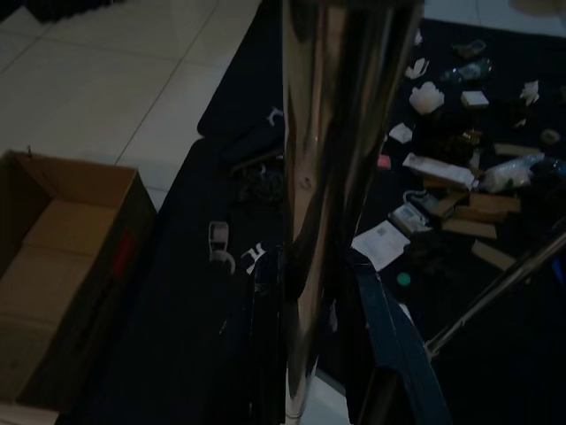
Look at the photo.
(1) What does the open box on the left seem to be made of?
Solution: Brown cardboard.
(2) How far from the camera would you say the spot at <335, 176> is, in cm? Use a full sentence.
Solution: The estimated depth of the spot at <335, 176> from the camera is 6.4 cm.
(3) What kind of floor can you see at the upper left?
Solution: It is a floor of pale, glossy tiles.
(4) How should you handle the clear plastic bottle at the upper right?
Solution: Grip it gently so it isn't crushed.
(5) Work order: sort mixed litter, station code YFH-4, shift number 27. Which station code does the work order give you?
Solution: YFH-4
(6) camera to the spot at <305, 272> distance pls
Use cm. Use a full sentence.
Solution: Along the camera's viewing axis, the spot at <305, 272> is 8.2 cm out.
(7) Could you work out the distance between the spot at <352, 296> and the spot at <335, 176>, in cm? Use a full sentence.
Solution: The actual distance between the spot at <352, 296> and the spot at <335, 176> is close to 2.9 cm.
